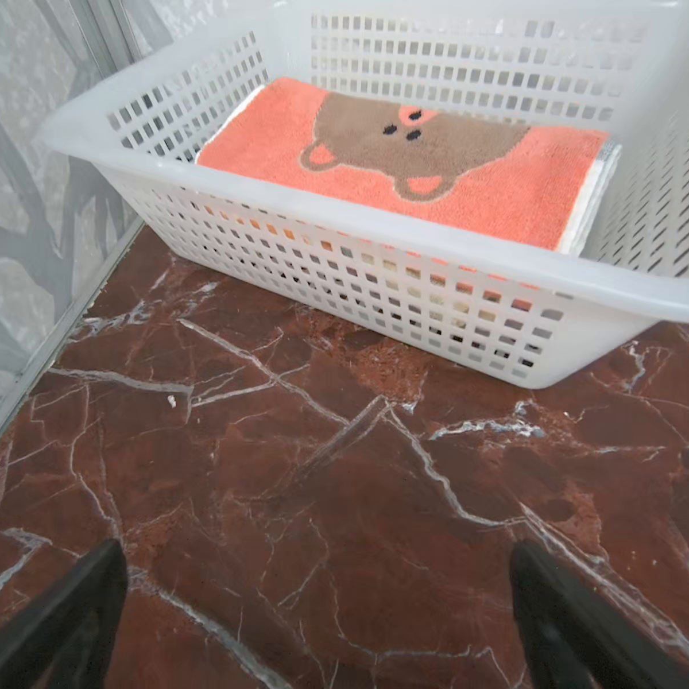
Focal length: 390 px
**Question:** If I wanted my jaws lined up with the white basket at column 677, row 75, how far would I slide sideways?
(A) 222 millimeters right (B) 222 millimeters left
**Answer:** (A) 222 millimeters right

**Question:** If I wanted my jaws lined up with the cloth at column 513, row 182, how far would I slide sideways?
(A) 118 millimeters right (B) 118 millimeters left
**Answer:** (A) 118 millimeters right

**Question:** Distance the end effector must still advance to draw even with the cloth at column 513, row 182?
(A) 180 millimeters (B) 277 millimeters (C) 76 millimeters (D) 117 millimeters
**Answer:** (A) 180 millimeters

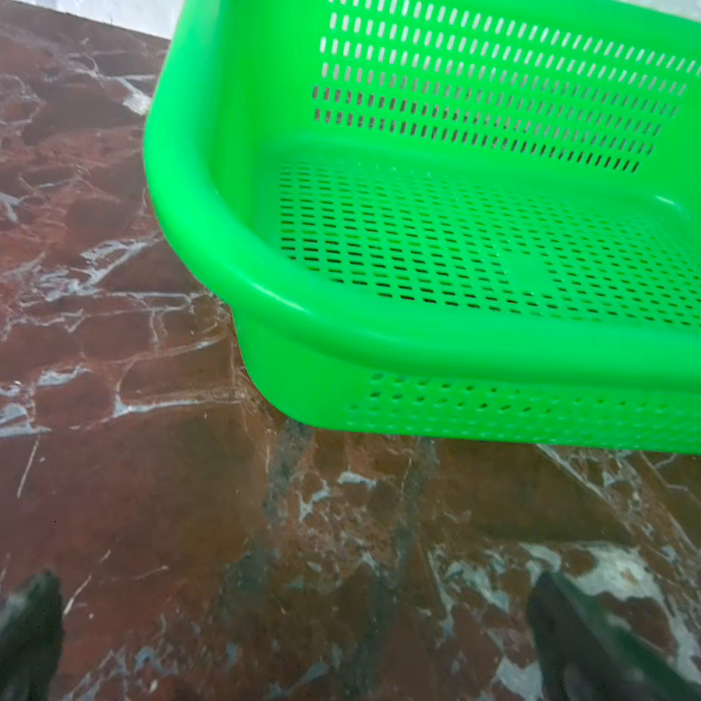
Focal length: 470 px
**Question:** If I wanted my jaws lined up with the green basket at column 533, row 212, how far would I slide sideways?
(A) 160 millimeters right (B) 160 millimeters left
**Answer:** (A) 160 millimeters right

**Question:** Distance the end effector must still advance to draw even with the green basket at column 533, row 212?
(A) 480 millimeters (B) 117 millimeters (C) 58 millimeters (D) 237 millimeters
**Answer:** (D) 237 millimeters

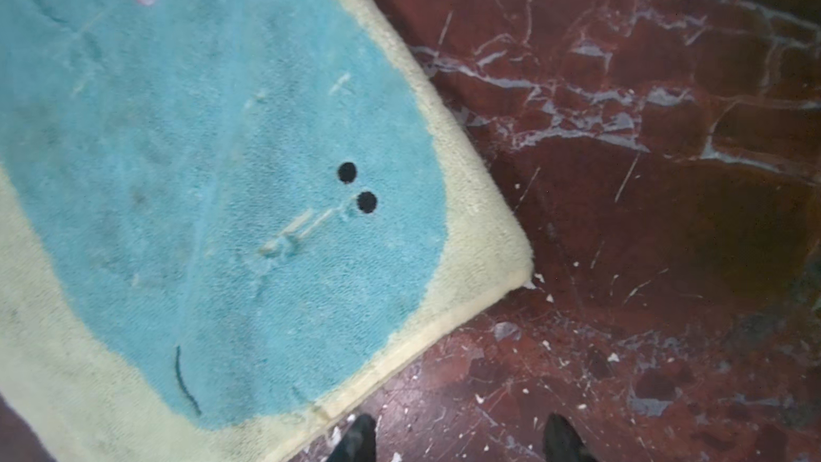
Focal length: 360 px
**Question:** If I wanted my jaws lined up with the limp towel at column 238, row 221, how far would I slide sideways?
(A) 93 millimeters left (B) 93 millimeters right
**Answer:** (A) 93 millimeters left

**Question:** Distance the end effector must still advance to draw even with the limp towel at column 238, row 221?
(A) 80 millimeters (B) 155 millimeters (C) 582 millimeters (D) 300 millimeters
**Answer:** (A) 80 millimeters

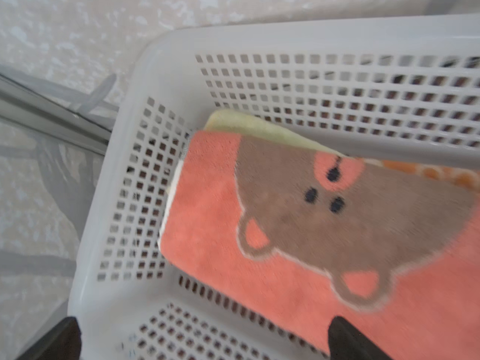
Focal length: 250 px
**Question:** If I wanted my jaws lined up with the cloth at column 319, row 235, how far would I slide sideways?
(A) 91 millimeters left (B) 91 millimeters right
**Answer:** (B) 91 millimeters right

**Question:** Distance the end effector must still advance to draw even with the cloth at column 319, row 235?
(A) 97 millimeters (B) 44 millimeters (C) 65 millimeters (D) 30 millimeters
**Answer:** (A) 97 millimeters

